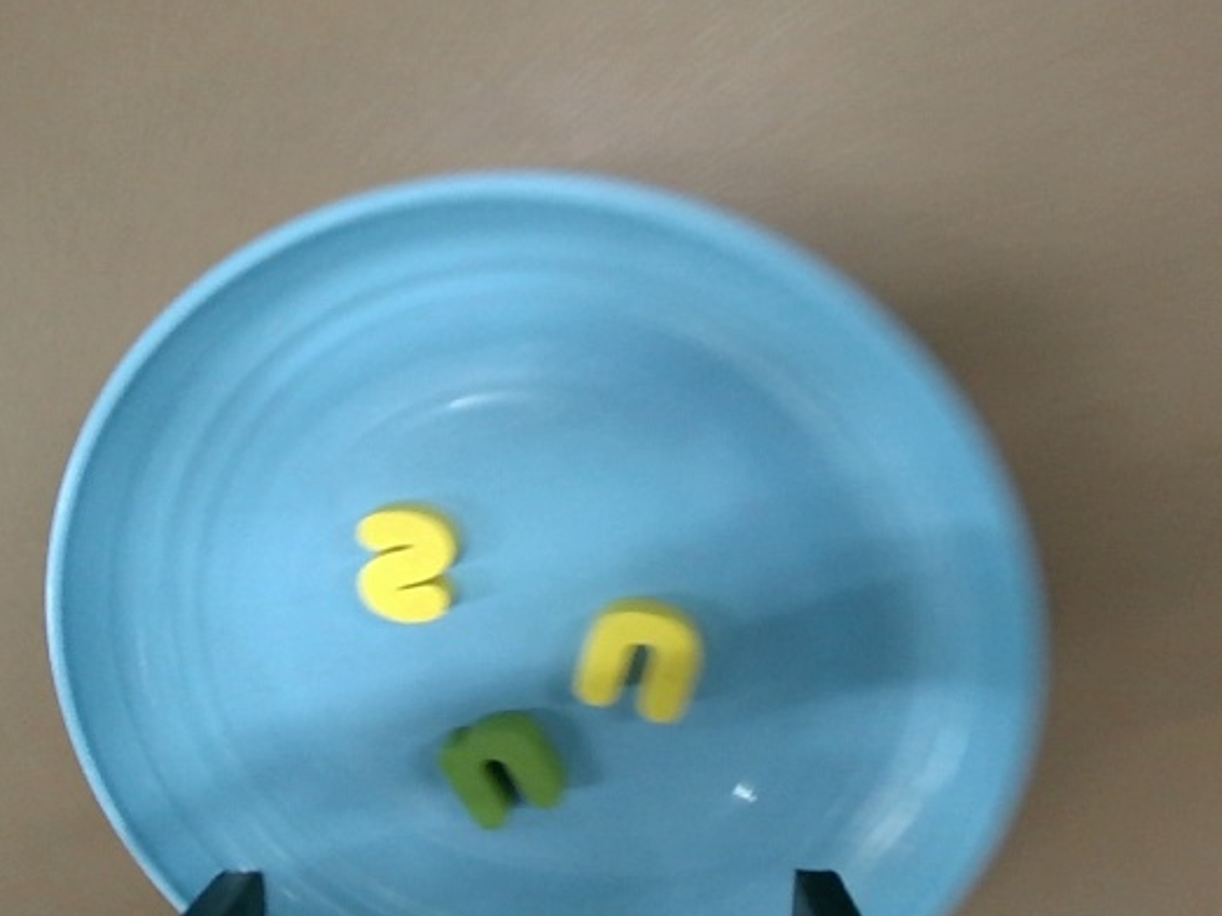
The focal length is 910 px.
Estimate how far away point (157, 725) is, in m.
0.199
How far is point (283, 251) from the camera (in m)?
0.156
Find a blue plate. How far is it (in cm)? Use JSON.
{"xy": [816, 400], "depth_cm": 16.9}
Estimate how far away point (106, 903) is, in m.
0.237
